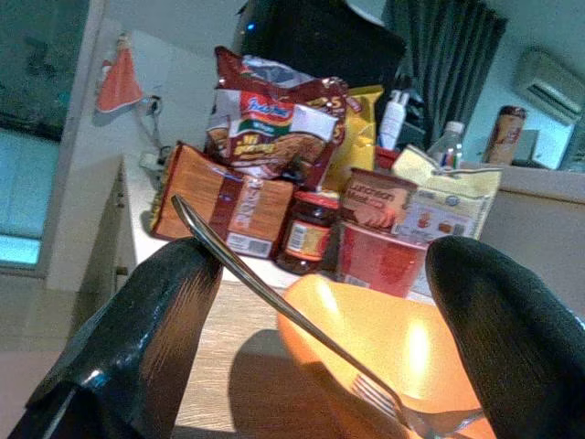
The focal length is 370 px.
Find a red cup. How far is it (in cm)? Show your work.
Location: (375, 261)
Edge pixels: (339, 250), (418, 271)
Size in pixels = sqrt((418 - 339)^2 + (271 - 250)^2) = 82 px
Real size ≈ 10.7 cm
Depth = focal length * real size / size in pixels = 370 * 10.7 / 82 = 48.3 cm
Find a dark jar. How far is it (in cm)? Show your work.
Location: (313, 212)
Edge pixels: (287, 225), (328, 237)
Size in pixels = sqrt((328 - 287)^2 + (237 - 225)^2) = 43 px
Real size ≈ 5.7 cm
Depth = focal length * real size / size in pixels = 370 * 5.7 / 43 = 49.0 cm
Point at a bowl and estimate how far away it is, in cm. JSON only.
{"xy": [398, 336], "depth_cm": 25.4}
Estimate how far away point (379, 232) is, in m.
0.484
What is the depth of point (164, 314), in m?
0.066
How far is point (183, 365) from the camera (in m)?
0.076
